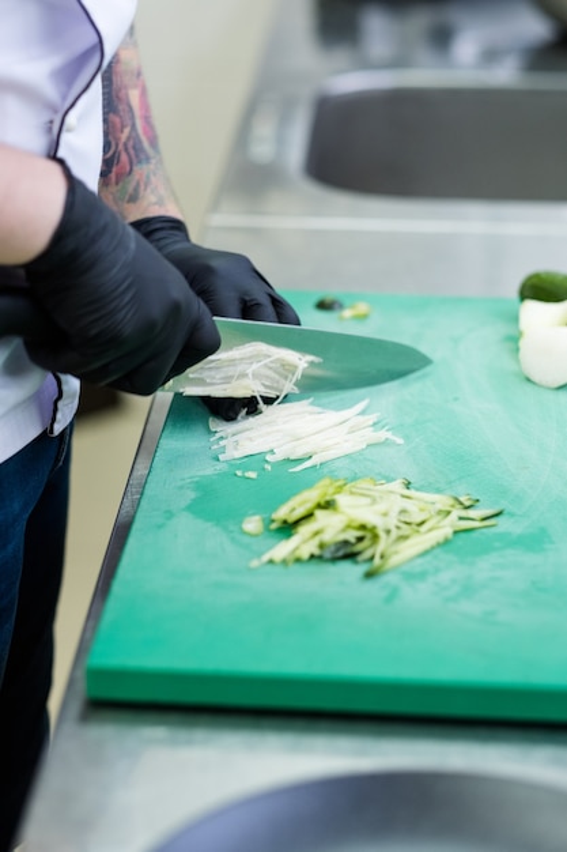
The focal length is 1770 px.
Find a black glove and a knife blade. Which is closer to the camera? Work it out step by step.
Black glove: at (114, 302), depth ≈ 105.0 cm
Knife blade: at (331, 350), depth ≈ 123.2 cm
Depths: 105.0 < 123.2
Closer to the camera: black glove
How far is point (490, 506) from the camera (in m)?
1.093
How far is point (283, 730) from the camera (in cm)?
94.4
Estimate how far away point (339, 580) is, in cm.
101.3
